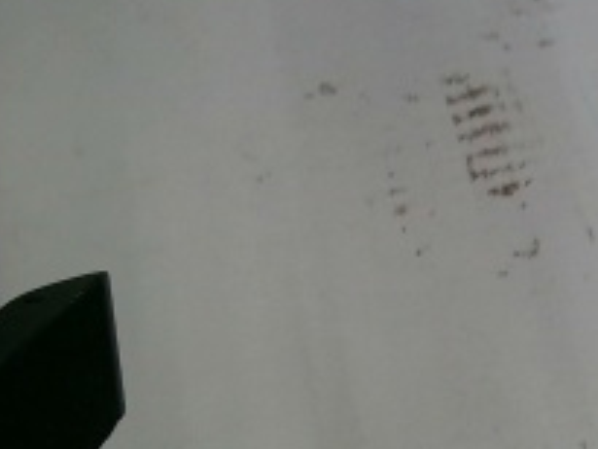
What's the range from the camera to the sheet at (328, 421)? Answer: 10.5in
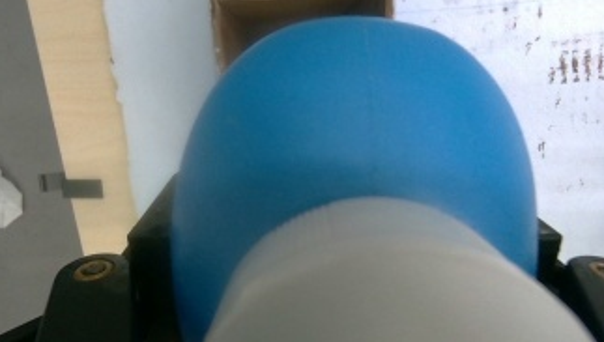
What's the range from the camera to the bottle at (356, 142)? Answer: 3.1in
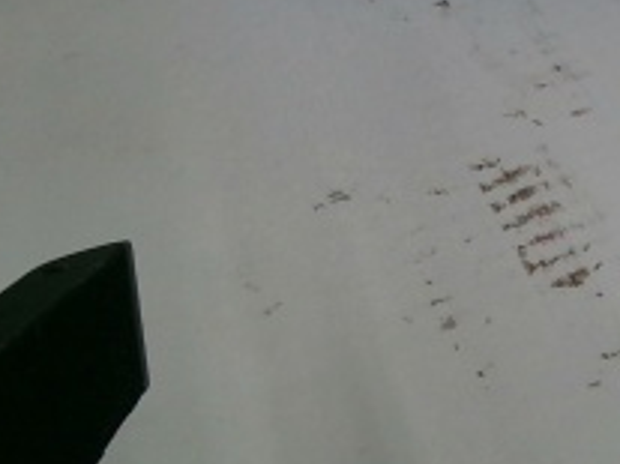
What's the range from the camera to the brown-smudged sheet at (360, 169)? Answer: 11.5in
